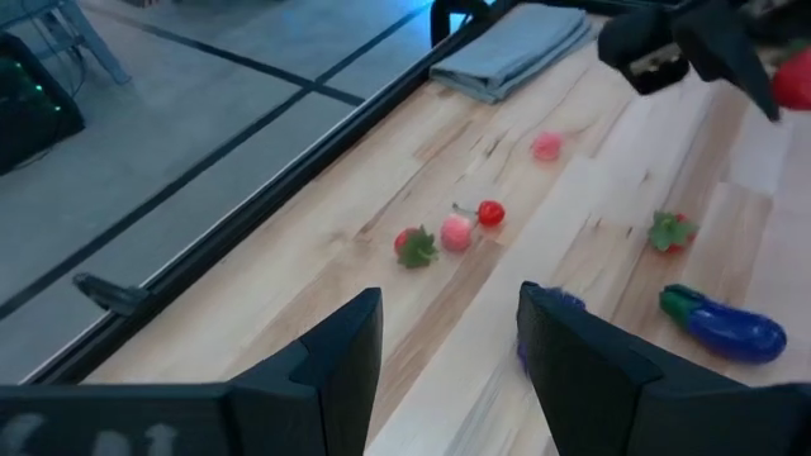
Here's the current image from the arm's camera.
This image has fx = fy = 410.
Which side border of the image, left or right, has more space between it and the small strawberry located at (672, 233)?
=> left
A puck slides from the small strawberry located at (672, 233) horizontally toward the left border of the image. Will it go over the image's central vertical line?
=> yes
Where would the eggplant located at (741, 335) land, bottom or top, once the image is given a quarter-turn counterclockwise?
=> top
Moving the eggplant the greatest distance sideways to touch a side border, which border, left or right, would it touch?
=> left
